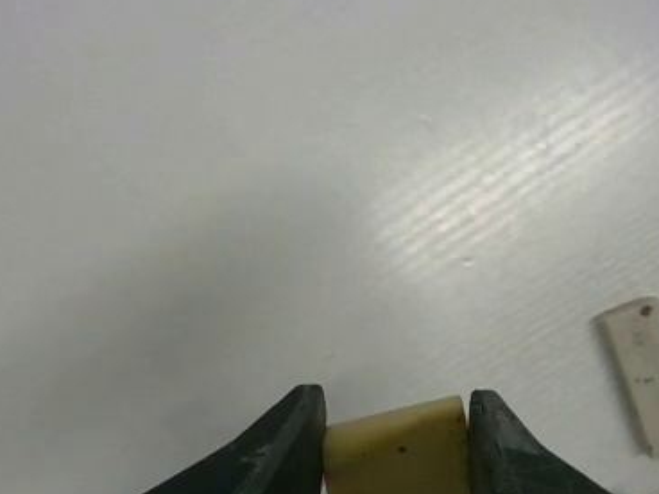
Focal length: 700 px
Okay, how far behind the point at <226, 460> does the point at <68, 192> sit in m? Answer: 0.135 m
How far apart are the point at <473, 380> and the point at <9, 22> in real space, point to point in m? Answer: 0.185 m
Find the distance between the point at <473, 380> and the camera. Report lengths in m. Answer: 0.232 m
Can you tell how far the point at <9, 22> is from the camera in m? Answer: 0.237 m
